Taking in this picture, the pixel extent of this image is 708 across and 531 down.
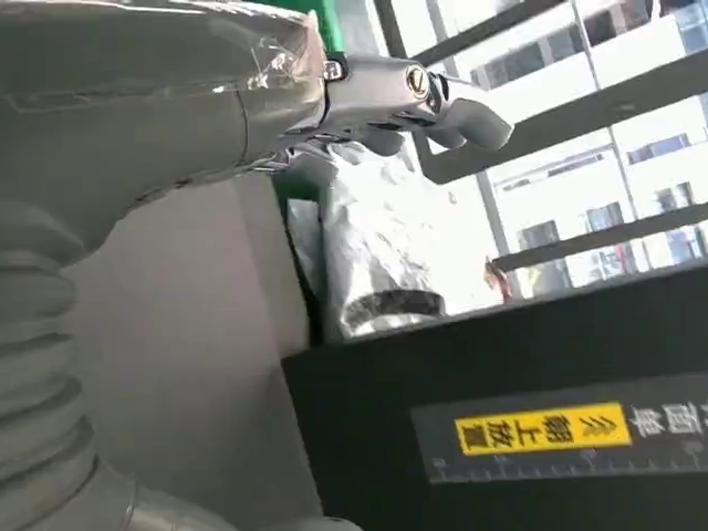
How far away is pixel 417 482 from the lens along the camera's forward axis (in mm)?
282

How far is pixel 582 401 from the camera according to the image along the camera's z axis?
0.228 meters

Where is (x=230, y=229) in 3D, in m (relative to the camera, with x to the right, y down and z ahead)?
(-0.080, -0.024, 0.322)

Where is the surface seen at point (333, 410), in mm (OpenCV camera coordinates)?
(-13, 95, 311)

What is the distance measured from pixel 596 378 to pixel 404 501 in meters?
0.142

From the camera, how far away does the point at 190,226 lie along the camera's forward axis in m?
0.294

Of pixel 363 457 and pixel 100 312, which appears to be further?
pixel 363 457

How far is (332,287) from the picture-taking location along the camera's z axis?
0.382 metres

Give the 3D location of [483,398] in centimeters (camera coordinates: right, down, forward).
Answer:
(7.2, 7.4, 25.6)

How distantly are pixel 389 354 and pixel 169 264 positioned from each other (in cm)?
13.5

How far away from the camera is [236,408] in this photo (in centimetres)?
28.7

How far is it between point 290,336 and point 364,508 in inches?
4.91

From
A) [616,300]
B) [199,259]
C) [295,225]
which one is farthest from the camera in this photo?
[295,225]

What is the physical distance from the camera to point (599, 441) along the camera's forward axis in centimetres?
22.6

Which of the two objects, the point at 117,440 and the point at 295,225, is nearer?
the point at 117,440

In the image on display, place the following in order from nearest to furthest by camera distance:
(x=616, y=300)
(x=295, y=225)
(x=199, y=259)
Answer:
(x=616, y=300) < (x=199, y=259) < (x=295, y=225)

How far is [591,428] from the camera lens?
22.7cm

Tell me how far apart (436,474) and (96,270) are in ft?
0.697

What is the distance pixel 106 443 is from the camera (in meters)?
0.220

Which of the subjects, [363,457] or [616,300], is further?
[363,457]

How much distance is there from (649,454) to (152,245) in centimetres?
27.6

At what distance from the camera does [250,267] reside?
32.9 cm

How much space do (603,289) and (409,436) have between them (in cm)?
14.1
